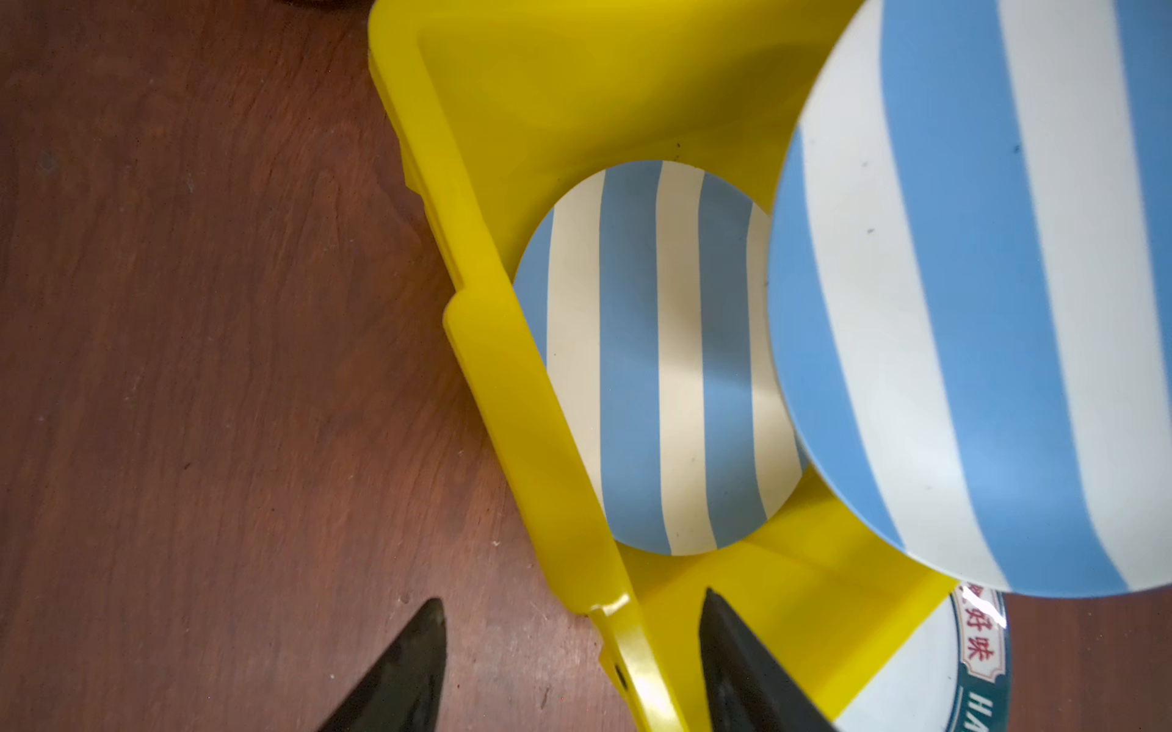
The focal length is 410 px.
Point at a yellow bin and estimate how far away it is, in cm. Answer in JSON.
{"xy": [531, 93], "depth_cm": 15.8}
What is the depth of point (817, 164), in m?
0.113
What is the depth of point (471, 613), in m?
0.192
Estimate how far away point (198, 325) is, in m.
0.168
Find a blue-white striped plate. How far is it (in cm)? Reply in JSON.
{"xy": [641, 272], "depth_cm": 22.0}
